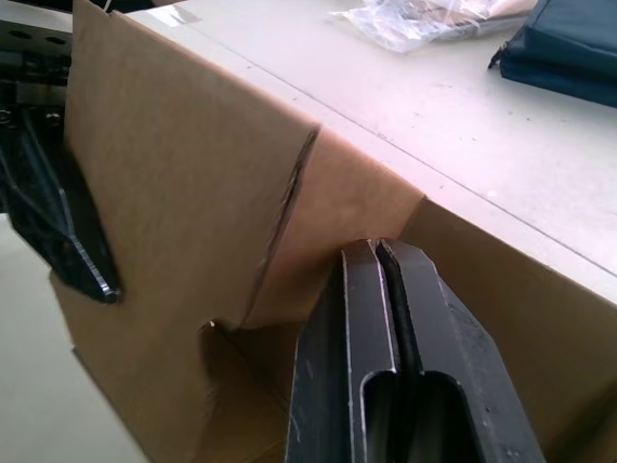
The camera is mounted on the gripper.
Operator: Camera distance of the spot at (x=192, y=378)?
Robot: Around 9.5 centimetres.
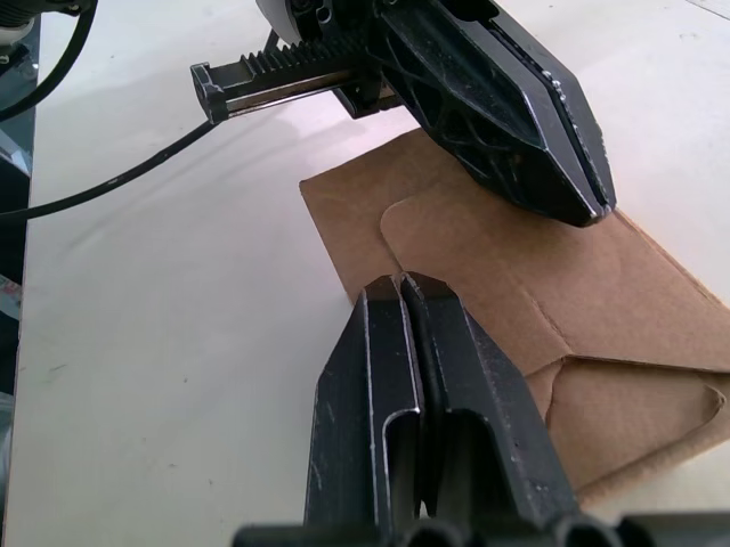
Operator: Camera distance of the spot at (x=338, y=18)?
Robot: Around 11.8 centimetres.
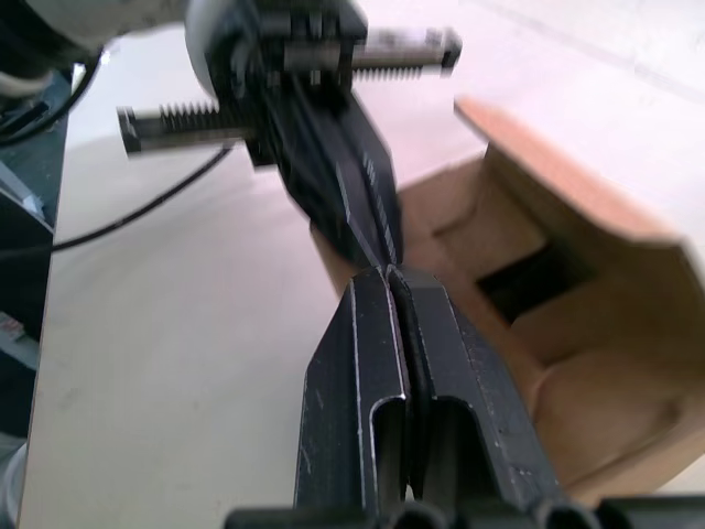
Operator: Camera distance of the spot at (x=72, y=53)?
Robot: Around 20.3 centimetres.
